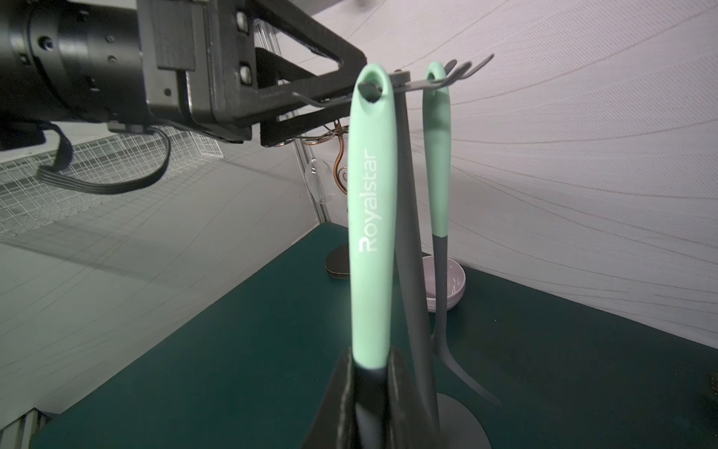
Pixel [660, 66] is how far from the camera?
(A) 45.9 cm (B) 29.5 cm (C) 111.4 cm (D) 71.5 cm
-> B
The spatula seen at [371, 217] is how far from the camera?
(A) 6.8 cm (B) 4.9 cm (C) 3.5 cm
-> A
Pixel [620, 308] is how far from the camera?
(A) 24.8 cm (B) 73.9 cm (C) 14.4 cm (D) 42.8 cm
-> D
Pixel [545, 263] is how far from the camera?
(A) 69.7 cm (B) 48.7 cm
-> B
Pixel [250, 330] is how far from the camera?
(A) 116.0 cm (B) 26.0 cm (C) 54.9 cm (D) 244.8 cm
-> C
Pixel [230, 424] is how far from the camera?
(A) 26.3 cm (B) 39.8 cm (C) 60.3 cm
-> B
Tell me the distance from the viewpoint to pixel [547, 275].
(A) 13.5 cm (B) 25.9 cm (C) 94.6 cm (D) 49.5 cm
-> D
what is distance of pixel [555, 65] to the camera
(A) 35.7 cm (B) 75.1 cm
-> A
